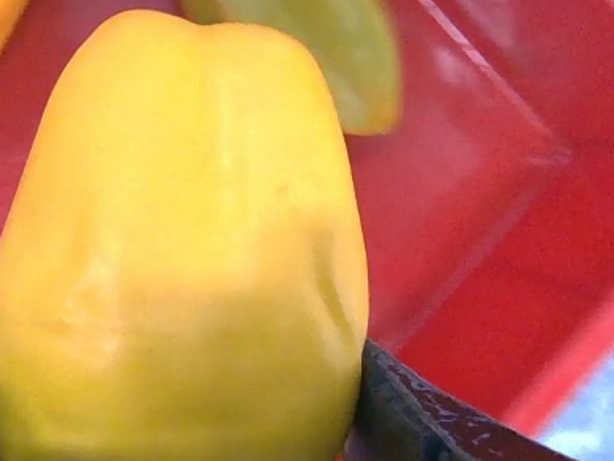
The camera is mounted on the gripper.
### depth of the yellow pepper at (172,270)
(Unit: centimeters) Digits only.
10.1

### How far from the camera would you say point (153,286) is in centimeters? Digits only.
9.9

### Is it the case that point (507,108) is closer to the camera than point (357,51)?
No

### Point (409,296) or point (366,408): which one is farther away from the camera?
point (409,296)

